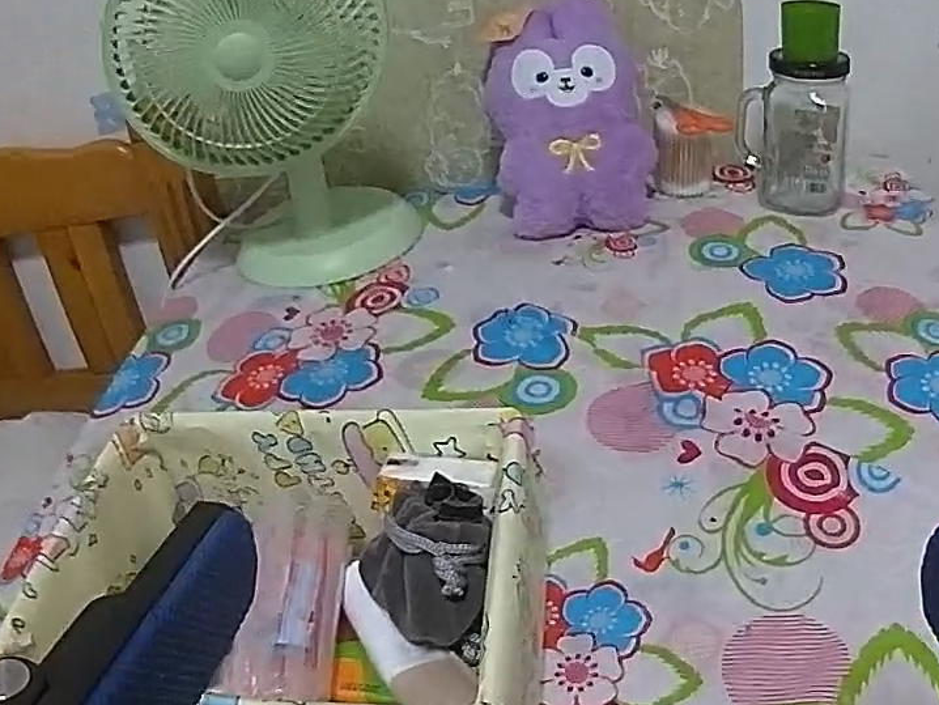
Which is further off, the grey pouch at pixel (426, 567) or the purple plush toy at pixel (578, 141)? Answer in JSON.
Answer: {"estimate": "purple plush toy"}
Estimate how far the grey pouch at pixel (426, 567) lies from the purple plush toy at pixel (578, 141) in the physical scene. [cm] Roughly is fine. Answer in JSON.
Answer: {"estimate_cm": 45}
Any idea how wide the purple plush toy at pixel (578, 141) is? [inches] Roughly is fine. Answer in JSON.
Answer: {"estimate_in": 5}
